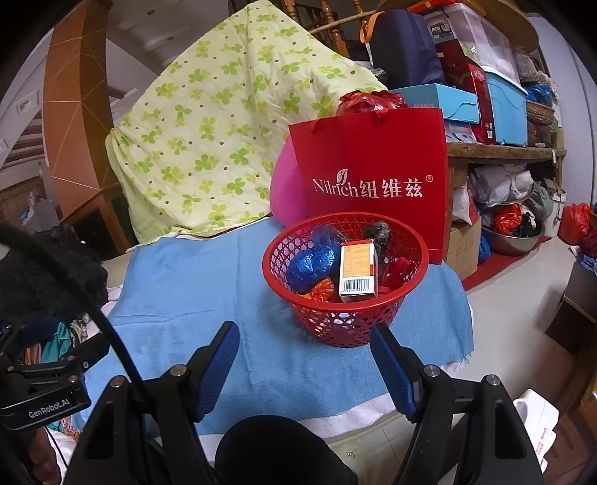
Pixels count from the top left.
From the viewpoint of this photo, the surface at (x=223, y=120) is 102 centimetres away.
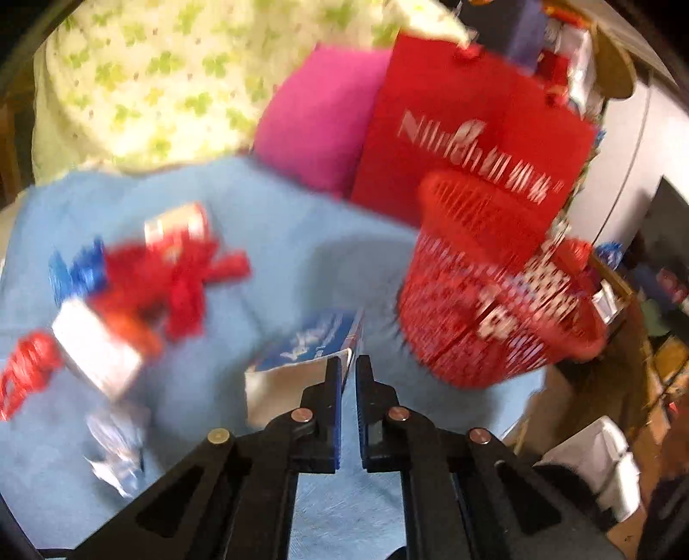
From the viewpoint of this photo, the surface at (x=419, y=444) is 6 centimetres away.
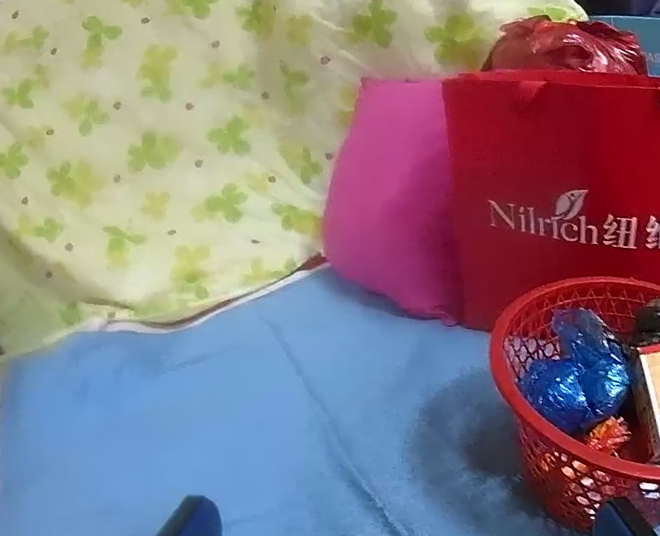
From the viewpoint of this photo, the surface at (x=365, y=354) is 62 centimetres away.
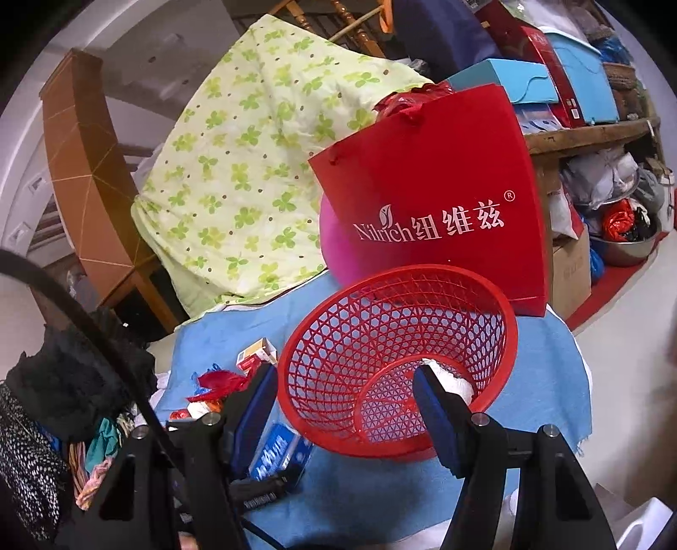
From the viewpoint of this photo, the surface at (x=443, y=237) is 33 centimetres away.
